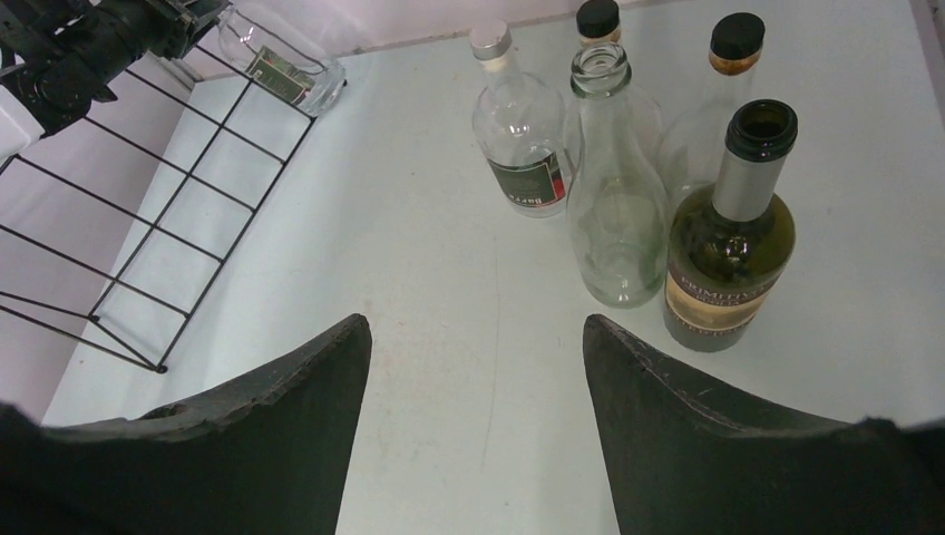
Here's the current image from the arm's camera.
Question: Moving the black cap @ (739, 28) only sideways to close the gap with the grey cap @ (490, 38), does it go left or right?
Answer: Left

Question: If the camera's view of one object were obstructed by the other after lining them up, which would be getting obstructed, the rounded cap @ (762, 127) or the grey cap @ (490, 38)?
Answer: The grey cap

Question: After mirroring the image top-to-bottom, which would appear higher, the rounded cap @ (762, 127) or the black cap @ (739, 28)?
Answer: The rounded cap

Question: Swiping the rounded cap @ (762, 127) toward the gripper: left or right, from the camera's view?
Answer: Left

Question: On the horizontal interval spanning the centers of the grey cap @ (490, 38) and the rounded cap @ (762, 127), which end, left or right, is the grey cap @ (490, 38) at?
Answer: Left

Question: Which direction, left or right, would you tug the black cap @ (739, 28) to get it nearer the middle of the image?
Answer: Left

